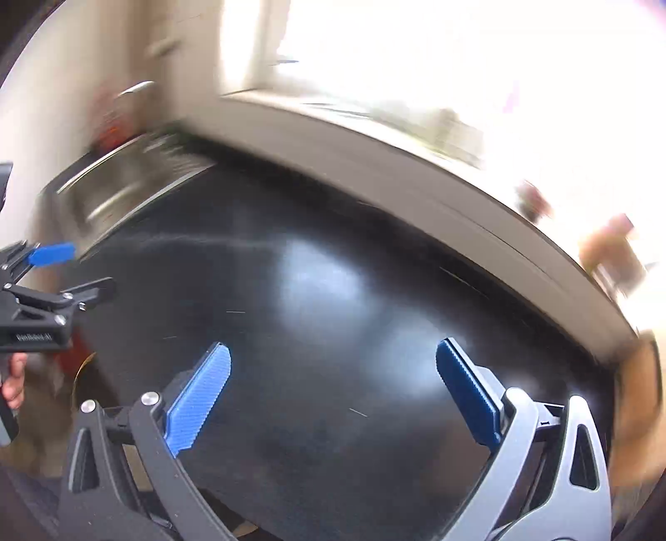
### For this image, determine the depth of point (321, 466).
240 millimeters.

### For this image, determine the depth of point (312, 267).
418 millimeters.

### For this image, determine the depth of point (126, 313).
300 millimeters.

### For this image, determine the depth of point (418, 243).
466 millimeters.

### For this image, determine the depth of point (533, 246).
343 millimeters.

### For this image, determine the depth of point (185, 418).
66 millimeters.

